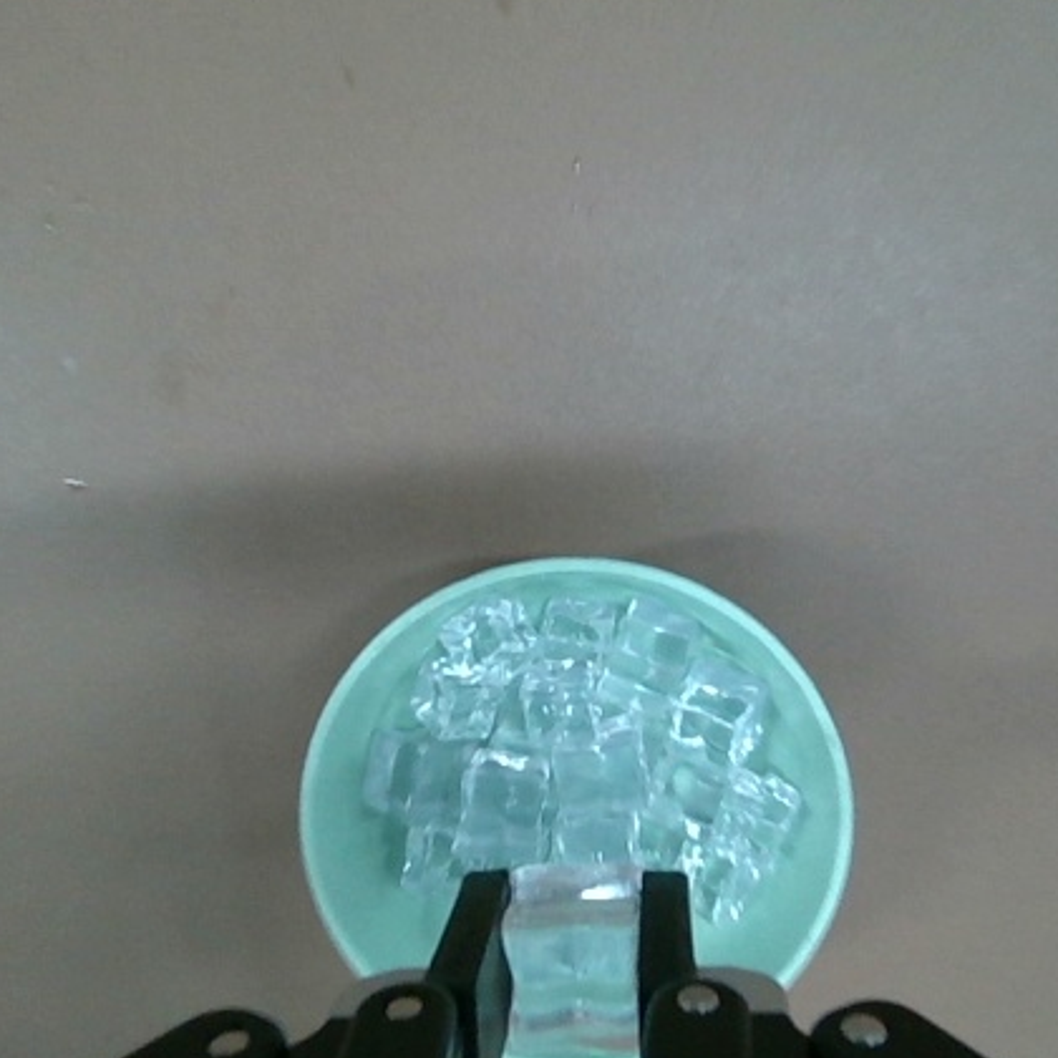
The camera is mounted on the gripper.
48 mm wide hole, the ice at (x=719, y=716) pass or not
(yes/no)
Yes
